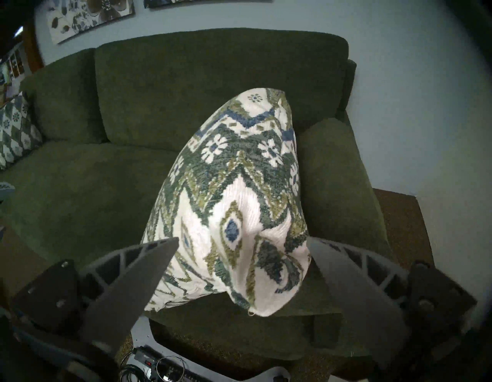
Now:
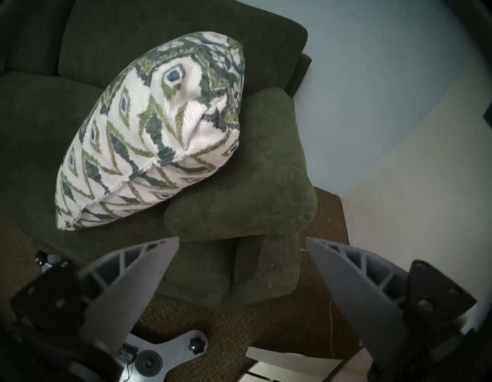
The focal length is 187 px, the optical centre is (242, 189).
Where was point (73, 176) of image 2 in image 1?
hidden
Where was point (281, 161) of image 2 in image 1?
[357, 242]
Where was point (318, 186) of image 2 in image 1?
[390, 190]
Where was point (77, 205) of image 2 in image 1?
[160, 298]
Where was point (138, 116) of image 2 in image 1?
[205, 259]
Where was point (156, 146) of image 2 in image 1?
[228, 287]
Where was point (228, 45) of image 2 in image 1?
[271, 105]
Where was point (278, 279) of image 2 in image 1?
[360, 348]
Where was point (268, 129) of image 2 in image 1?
[334, 191]
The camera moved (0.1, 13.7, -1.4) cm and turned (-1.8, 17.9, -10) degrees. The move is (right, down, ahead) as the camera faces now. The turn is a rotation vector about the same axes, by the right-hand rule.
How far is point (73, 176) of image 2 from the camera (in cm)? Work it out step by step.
In image 1: hidden, so can't triangulate
Estimated depth ≈ 26.1 cm
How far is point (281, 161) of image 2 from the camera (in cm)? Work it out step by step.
In image 1: (357, 242)
Lens distortion: too large to triangulate
Estimated depth ≈ 31.6 cm
